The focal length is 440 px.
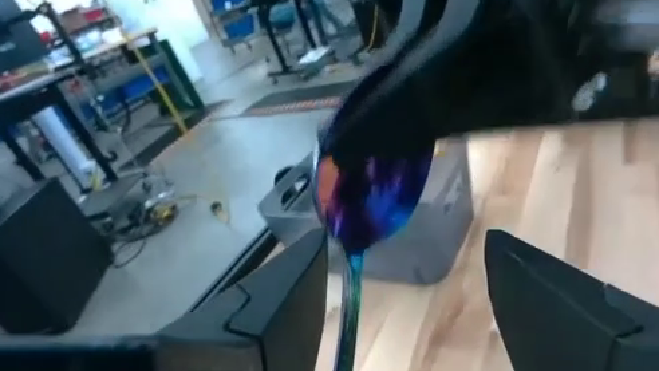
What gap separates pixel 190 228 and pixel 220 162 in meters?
0.873

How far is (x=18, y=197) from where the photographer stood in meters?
2.292

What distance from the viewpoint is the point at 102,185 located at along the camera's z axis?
3.453m

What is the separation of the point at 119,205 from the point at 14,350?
345.1 centimetres

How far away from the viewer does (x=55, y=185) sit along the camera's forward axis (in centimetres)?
242.3

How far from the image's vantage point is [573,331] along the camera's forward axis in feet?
0.215

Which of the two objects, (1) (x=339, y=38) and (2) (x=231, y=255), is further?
(1) (x=339, y=38)

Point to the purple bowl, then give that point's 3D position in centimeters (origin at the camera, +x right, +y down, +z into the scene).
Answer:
[371,188], at (1.5, 0.1, 15.0)

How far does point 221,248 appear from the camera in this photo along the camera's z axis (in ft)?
7.679

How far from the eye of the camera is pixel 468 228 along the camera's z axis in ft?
1.394

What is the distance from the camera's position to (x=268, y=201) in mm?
467

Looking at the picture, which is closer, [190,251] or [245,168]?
[190,251]

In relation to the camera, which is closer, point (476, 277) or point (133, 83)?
point (476, 277)

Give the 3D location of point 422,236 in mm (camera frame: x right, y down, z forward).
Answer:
(79, 42, 361)

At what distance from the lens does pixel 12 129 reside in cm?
291.3

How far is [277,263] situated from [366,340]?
29.9cm

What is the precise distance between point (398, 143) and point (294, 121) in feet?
11.720

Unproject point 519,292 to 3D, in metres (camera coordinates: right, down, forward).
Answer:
(0.038, 0.021, 0.083)
